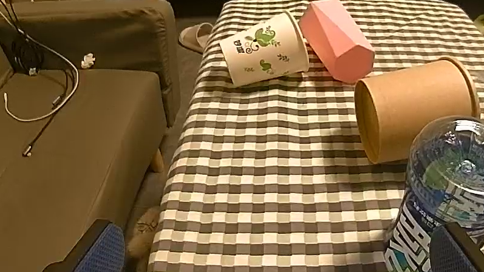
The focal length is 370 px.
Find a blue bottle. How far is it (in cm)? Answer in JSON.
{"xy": [466, 172], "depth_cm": 17.4}
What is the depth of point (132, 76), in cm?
79.1
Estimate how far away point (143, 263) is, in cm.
59.9
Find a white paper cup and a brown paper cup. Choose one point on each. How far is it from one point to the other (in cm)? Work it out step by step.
White paper cup: pixel (271, 49), depth ≈ 36.8 cm
Brown paper cup: pixel (396, 104), depth ≈ 27.4 cm
Difference in the image plane ≈ 11.2 cm
Depth difference = 36.8 − 27.4 = 9.4 cm
Total distance = √(difference in the image plane² + depth difference²) = √(11.2² + 9.4²) = 14.6 cm
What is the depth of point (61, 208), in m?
0.53
